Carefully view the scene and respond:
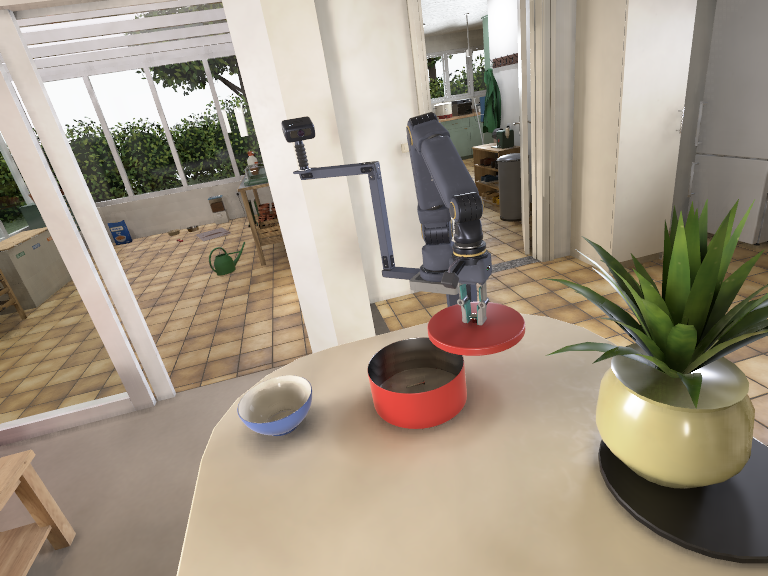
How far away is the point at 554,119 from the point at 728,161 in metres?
1.43

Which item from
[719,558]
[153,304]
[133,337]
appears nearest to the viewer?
[719,558]

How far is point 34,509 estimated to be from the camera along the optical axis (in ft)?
5.56

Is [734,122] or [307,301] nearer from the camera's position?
[307,301]

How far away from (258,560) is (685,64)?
361.8 centimetres

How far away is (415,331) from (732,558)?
29.36 inches

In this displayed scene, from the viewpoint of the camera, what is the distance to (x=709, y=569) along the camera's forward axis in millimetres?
524

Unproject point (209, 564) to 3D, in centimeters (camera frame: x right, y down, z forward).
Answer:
(-25.6, 40.5, 62.9)

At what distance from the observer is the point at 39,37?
4.23m

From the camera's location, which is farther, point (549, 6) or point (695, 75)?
point (695, 75)

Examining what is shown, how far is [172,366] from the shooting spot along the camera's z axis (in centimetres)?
304.4

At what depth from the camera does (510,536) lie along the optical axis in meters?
0.60

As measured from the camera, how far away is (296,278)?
253.9 centimetres

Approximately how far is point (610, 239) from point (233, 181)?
5.97 metres

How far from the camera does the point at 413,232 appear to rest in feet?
11.01

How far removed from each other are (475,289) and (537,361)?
1.680ft

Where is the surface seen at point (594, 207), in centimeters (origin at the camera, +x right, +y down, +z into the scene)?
(162.8, -62.3, 331.8)

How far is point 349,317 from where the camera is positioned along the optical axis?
8.902ft

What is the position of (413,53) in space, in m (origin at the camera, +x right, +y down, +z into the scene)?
(0.197, -1.566, 2.865)

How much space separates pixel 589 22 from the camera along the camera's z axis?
2.94 meters

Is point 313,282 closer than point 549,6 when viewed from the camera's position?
Yes

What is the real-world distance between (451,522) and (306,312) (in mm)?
2091

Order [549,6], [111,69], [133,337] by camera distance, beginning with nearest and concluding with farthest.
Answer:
1. [133,337]
2. [549,6]
3. [111,69]
